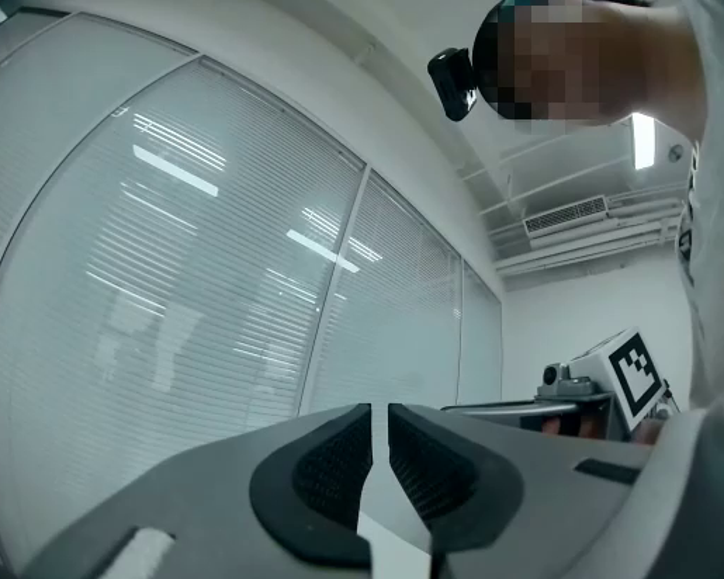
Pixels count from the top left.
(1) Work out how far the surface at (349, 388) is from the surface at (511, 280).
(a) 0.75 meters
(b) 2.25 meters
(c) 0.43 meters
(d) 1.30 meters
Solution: b
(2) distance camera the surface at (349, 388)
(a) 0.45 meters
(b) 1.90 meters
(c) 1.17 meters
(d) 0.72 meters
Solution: d
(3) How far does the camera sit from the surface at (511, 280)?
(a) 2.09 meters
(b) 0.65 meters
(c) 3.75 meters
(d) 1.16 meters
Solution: a
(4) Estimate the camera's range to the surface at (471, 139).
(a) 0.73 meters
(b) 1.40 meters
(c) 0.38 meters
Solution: b
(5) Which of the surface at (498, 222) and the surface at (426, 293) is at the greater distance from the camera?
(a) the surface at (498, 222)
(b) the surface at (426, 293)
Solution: a
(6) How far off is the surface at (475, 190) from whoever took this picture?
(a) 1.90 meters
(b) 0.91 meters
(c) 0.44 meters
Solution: a
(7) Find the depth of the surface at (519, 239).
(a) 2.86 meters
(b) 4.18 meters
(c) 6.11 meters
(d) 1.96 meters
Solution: d
